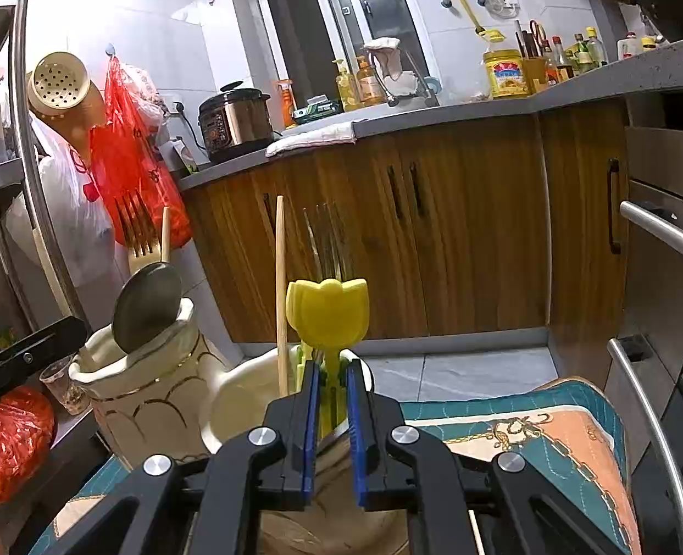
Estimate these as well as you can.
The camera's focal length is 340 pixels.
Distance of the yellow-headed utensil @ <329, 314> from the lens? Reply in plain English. Along the camera's viewing axis, the yellow-headed utensil @ <329, 314> is 10.8 cm out.
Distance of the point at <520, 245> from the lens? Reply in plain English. Along the camera's viewing axis, the point at <520, 245> is 88.3 cm out.
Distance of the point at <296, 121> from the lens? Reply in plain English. Along the camera's viewing axis, the point at <296, 121> is 148.1 cm out.
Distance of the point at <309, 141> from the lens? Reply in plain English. Along the camera's viewing axis, the point at <309, 141> is 89.9 cm out.
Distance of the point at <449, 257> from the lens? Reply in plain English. Along the camera's viewing axis, the point at <449, 257> is 96.3 cm out.
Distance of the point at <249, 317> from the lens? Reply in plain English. Along the camera's viewing axis, the point at <249, 317> is 127.2 cm out.
